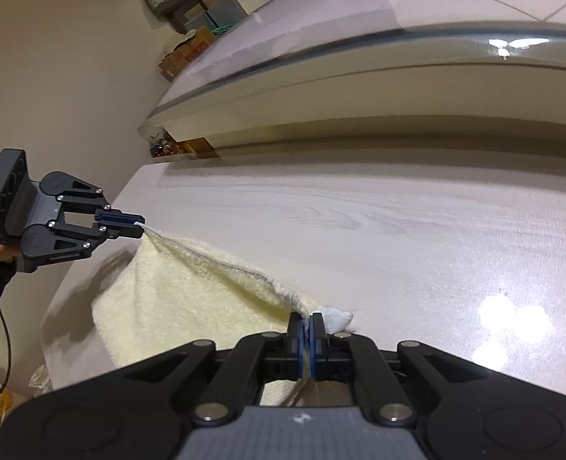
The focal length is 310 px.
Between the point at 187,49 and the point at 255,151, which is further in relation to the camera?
the point at 187,49

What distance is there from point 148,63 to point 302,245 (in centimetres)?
231.7

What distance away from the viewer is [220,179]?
41.7 centimetres

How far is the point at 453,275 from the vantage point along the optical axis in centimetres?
17.9

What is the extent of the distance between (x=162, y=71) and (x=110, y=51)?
448 millimetres

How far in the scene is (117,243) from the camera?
0.486 meters

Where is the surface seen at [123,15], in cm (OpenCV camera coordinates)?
(-119.6, -158.0, 167.7)

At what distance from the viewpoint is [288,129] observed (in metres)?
0.346

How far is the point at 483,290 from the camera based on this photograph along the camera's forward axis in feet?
0.530

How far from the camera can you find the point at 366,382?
0.066 metres

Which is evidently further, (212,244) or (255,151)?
(255,151)

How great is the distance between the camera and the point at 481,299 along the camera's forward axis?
0.159m

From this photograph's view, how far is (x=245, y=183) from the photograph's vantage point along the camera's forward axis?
0.376 m

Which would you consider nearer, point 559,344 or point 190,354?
point 190,354

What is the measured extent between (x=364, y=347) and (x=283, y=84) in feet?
0.844

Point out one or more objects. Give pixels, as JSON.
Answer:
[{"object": "towel", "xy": [184, 300]}, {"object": "white tag", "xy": [336, 319]}]

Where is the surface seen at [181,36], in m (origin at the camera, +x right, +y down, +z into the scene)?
(-0.754, -1.401, 1.871)
